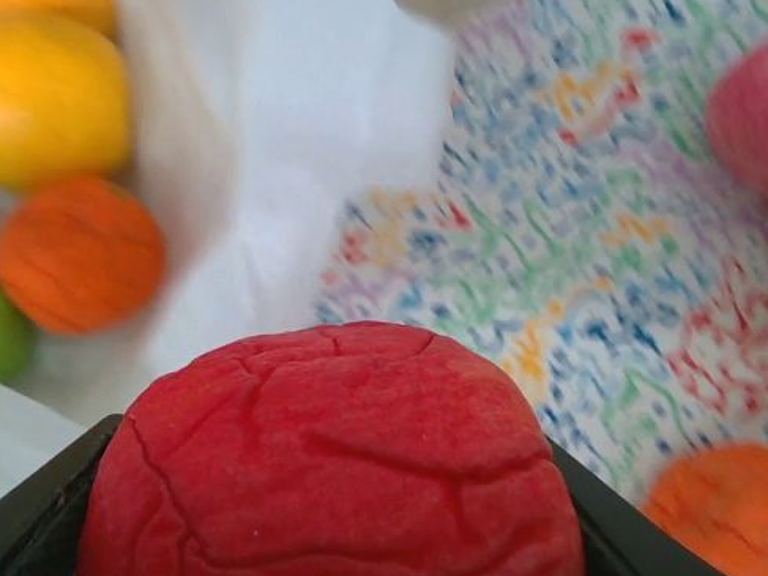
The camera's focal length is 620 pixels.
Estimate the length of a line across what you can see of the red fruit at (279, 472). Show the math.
Real size ≈ 5.7 cm
Edge pixels: (98, 472), (559, 472)
Size in pixels = 559 - 98 = 461 px
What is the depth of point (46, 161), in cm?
25.3
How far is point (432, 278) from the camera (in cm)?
25.0
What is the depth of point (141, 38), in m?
0.311
